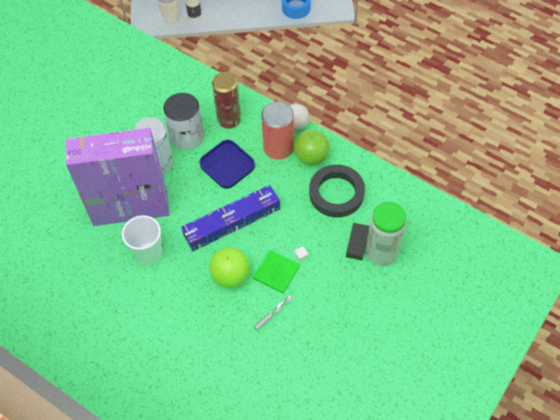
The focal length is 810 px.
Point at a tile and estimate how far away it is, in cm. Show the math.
Location: (276, 271)
Edges: (260, 263), (291, 278)
Size in the image = √((291 - 260)² + (278 - 263)²) = 34 px
Physical size ≈ 6.8 cm
Distance from the camera = focal length · physical size / size in the image = 810 · 6.8 / 34 = 162.0 cm
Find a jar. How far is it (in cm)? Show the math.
Location: (386, 234)
Edges: (369, 230), (402, 237)
Size in the image = √((402 - 369)² + (237 - 230)²) = 34 px
Physical size ≈ 6.3 cm
Distance from the camera = focal length · physical size / size in the image = 810 · 6.3 / 34 = 150.1 cm
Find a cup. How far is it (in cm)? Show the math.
Location: (143, 237)
Edges: (140, 215), (142, 264)
Size in the image = √((142 - 140)² + (264 - 215)²) = 49 px
Physical size ≈ 9.5 cm
Distance from the camera = focal length · physical size / size in the image = 810 · 9.5 / 49 = 157.0 cm
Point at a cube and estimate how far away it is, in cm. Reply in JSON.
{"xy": [301, 254], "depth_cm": 158.7}
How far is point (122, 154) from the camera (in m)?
1.46
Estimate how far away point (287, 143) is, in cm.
167.6
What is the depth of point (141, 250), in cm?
152.9
